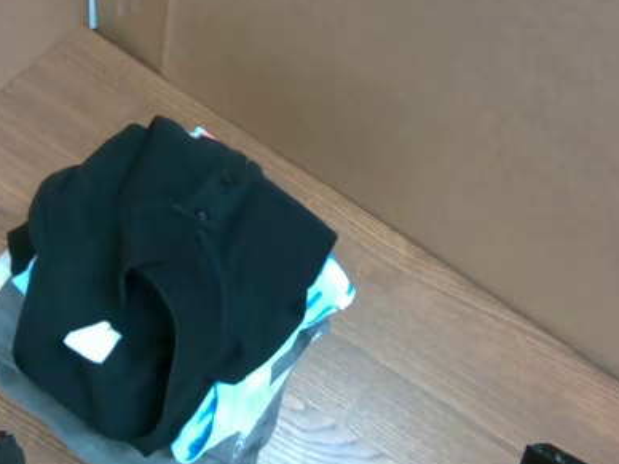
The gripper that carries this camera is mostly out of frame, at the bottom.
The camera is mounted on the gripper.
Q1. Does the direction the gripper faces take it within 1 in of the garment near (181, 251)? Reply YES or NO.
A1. NO.

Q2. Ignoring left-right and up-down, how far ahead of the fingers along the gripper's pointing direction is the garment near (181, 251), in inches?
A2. 10

